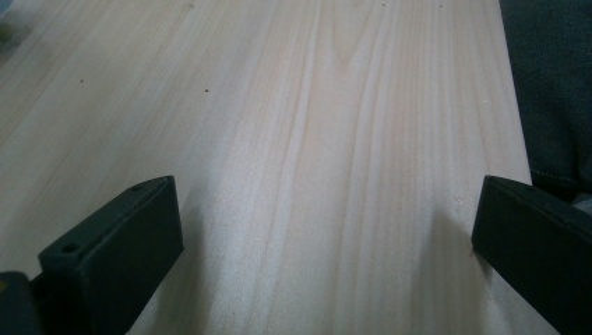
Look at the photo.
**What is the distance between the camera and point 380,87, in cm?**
I'd say 12.7 centimetres.

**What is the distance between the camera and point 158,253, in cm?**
I'd say 7.2 centimetres.

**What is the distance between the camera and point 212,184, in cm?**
I'd say 10.7 centimetres.

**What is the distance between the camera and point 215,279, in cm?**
I'd say 9.3 centimetres.

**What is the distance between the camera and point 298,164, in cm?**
I'd say 11.1 centimetres.

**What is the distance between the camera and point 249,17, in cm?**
I'd say 14.5 centimetres.

